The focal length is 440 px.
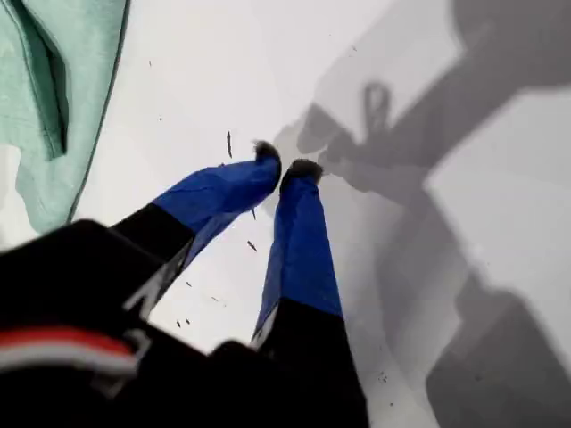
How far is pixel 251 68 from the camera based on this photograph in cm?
20.1

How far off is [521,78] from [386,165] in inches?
2.11

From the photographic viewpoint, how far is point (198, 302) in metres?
0.266

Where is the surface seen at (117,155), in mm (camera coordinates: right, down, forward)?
(-105, -37, 280)

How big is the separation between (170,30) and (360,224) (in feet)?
0.458

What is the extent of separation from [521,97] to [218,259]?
0.167 meters

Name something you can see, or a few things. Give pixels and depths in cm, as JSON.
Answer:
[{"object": "cloth", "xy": [53, 89], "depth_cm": 29.8}]

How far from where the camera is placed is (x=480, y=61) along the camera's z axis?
0.145 m

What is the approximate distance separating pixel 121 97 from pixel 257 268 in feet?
0.436

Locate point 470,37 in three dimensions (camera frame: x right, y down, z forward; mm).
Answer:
(62, -58, 145)

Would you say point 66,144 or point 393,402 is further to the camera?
point 66,144

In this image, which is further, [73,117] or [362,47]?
[73,117]

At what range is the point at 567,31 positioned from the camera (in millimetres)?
130

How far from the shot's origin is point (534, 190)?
0.145 meters

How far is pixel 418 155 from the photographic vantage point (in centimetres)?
16.5

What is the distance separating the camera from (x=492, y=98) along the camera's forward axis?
0.478ft

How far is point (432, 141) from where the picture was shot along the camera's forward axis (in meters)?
0.161
